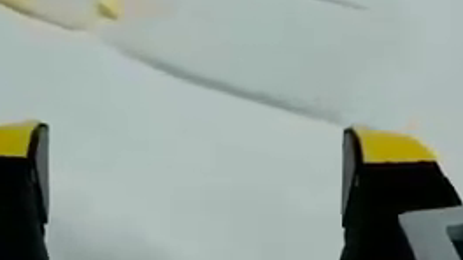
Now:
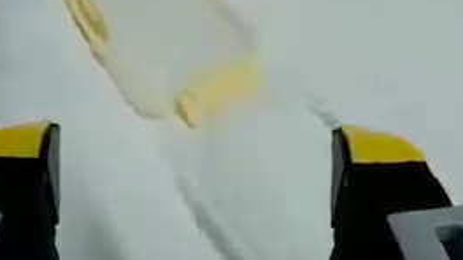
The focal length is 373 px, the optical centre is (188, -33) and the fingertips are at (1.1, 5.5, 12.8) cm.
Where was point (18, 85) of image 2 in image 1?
out of view
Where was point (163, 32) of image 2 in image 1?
out of view
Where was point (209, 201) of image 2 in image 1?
[155, 53]
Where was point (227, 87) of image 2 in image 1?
out of view
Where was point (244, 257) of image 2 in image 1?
[200, 74]
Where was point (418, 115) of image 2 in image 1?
out of view
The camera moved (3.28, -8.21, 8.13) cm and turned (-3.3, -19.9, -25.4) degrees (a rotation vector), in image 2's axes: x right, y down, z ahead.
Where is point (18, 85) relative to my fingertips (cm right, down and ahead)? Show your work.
Same point in image 1: out of view, so can't triangulate
Estimated depth ≈ 23.2 cm
Right of the camera ≈ -11.9 cm
Down from the camera ≈ 8.2 cm
From the fingertips = (right, down, depth) − fingertips = (-11.9, 8.2, 23.2) − (1.1, 5.5, 12.8) = (-13.0, 2.7, 10.4) cm
Is that point where the fingertips would close? no
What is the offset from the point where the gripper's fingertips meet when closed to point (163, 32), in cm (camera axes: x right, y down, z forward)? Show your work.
Same point in image 1: out of view, so can't triangulate
Estimated depth ≈ 27.7 cm
Right of the camera = (x − centre x) × depth ÷ focal length = (163 − 188) × 27.7 ÷ 373 = -1.9 cm
Down from the camera = (y − centre y) × depth ÷ focal length = (32 − (-33)) × 27.7 ÷ 373 = 4.8 cm
From the fingertips = (right, down, depth) − fingertips = (-1.9, 4.8, 27.7) − (1.1, 5.5, 12.8) = (-3.0, -0.7, 14.9) cm
Is that point where the fingertips would close? no
